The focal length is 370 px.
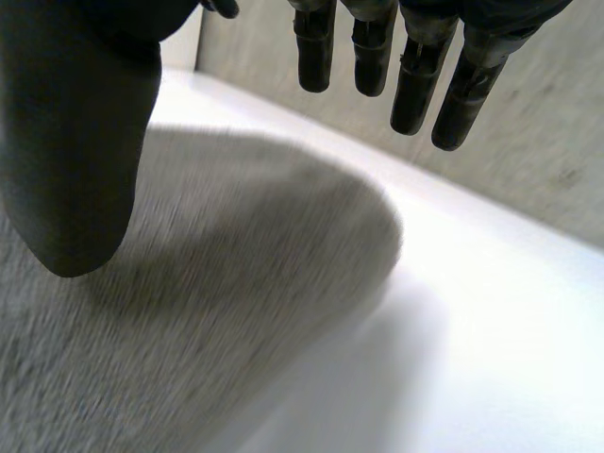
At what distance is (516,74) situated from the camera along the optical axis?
511mm

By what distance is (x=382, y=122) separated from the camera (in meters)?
0.64

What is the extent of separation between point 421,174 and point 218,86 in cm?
47.1

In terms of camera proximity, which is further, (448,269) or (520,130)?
(520,130)

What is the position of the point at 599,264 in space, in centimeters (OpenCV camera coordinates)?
(36.6, 5.0, 44.8)

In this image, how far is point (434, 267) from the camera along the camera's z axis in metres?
0.33

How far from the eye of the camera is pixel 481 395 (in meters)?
0.23

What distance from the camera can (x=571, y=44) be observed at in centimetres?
47.0

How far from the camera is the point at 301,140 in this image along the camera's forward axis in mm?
583

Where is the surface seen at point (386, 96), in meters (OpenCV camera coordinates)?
(0.149, -0.215, 0.629)

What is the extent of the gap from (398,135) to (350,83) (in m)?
0.13

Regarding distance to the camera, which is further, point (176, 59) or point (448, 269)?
point (176, 59)

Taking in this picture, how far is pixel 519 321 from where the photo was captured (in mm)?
294

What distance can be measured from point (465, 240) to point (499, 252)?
0.125ft

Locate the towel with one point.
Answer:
(235, 273)

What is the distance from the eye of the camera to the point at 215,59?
85.1 centimetres

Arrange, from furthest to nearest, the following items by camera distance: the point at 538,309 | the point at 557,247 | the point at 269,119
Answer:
1. the point at 269,119
2. the point at 557,247
3. the point at 538,309

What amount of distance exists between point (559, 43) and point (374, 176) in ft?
0.95
